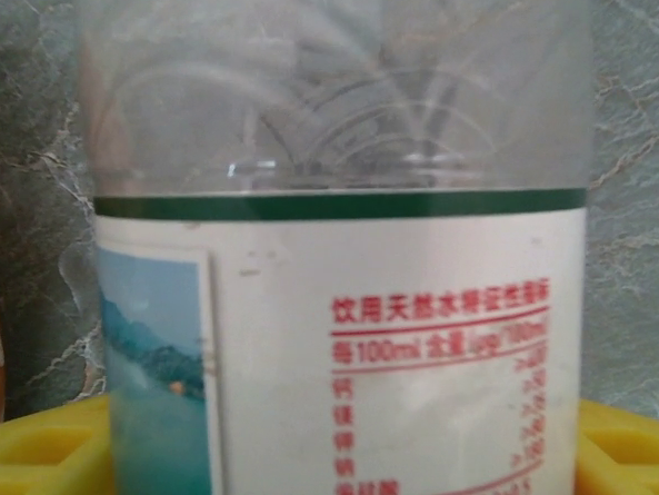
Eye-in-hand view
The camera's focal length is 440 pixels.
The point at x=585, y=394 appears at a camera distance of 9.6cm.
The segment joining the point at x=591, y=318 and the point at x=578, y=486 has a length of 4.3cm.
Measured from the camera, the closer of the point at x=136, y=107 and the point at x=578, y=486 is the point at x=578, y=486.
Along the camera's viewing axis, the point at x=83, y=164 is 9.8cm out.
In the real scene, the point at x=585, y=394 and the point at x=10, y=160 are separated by 14.1cm, point to point.
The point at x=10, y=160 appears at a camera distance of 10.0cm.
